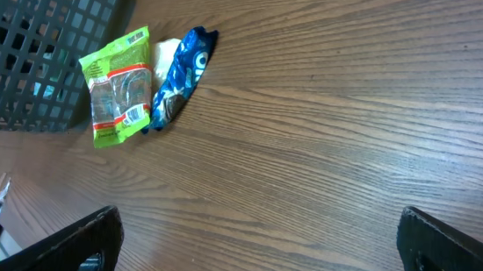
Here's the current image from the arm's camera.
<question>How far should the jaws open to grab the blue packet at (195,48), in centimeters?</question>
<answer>4.6 centimeters</answer>
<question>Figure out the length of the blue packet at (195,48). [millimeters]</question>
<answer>170 millimeters</answer>
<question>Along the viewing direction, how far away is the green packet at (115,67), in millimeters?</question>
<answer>464 millimeters</answer>
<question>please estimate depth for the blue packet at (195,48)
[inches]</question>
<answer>16.8 inches</answer>
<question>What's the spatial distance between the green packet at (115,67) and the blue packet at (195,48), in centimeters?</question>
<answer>14.6 centimeters</answer>
